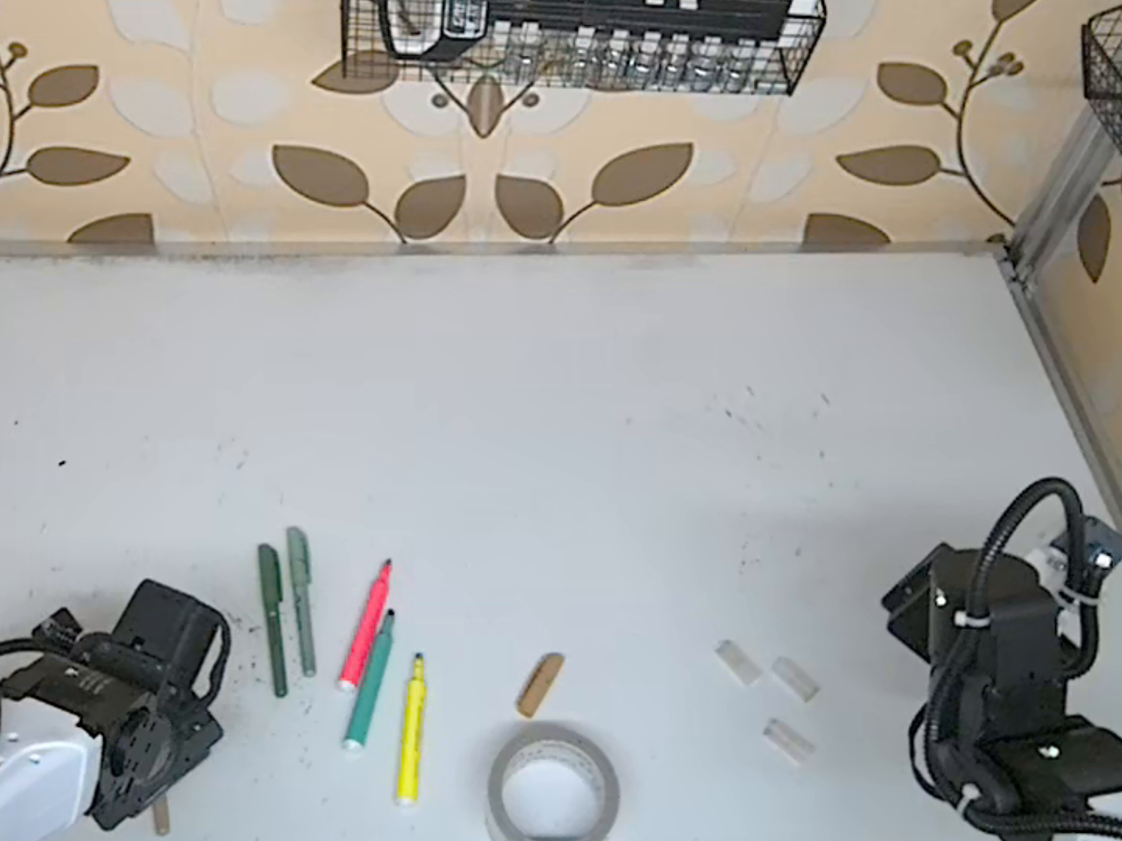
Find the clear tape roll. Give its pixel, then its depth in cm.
(555, 796), 86.3 cm
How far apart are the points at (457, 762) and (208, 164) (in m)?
0.64
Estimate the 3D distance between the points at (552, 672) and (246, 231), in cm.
58.5
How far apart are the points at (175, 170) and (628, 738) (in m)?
0.71
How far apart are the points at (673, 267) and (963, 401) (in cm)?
30.9
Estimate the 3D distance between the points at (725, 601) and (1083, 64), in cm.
50.4
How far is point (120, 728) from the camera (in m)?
0.62
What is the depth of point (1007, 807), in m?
0.61
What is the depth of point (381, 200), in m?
1.22
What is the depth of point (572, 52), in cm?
88.2
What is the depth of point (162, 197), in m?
1.21
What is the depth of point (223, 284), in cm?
121.8
